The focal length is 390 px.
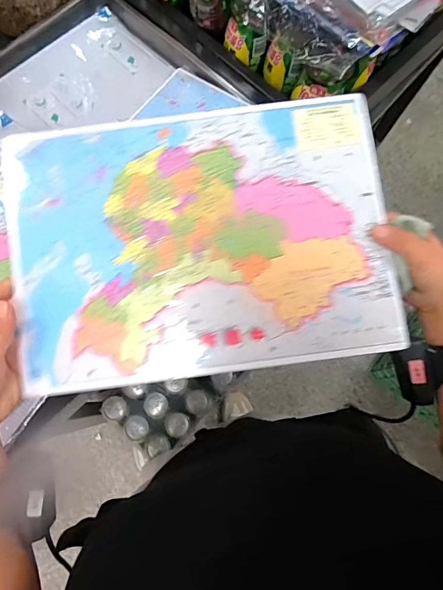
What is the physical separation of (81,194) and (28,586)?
362 mm

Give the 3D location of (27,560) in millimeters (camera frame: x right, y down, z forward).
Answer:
(-173, 236, 338)

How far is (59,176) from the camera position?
0.38m

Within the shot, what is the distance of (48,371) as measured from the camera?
1.207 ft

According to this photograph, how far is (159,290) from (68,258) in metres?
0.10

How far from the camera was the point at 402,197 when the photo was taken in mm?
1604

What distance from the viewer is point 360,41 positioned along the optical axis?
591 mm

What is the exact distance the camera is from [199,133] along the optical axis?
39.9 centimetres

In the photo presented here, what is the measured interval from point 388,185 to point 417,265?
1.38 m

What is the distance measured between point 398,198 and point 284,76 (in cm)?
105.2

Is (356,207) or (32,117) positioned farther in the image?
(32,117)

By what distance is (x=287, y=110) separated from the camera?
40.5 centimetres

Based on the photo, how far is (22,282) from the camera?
14.64 inches

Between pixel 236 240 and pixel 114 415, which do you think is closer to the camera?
pixel 236 240

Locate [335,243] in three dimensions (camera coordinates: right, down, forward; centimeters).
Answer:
(11.2, -5.2, 39.8)

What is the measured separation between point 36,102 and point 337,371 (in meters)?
1.19

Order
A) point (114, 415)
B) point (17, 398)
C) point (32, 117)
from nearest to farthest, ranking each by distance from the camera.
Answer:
point (17, 398) < point (32, 117) < point (114, 415)

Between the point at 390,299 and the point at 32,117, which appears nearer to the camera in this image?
the point at 390,299

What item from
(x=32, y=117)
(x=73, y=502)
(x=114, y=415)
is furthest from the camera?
(x=73, y=502)

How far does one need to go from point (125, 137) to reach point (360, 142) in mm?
238

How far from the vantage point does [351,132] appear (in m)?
0.41

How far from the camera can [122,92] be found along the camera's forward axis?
744 mm

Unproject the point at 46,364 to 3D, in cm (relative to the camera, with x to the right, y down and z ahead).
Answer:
(-17.0, 6.7, 36.8)
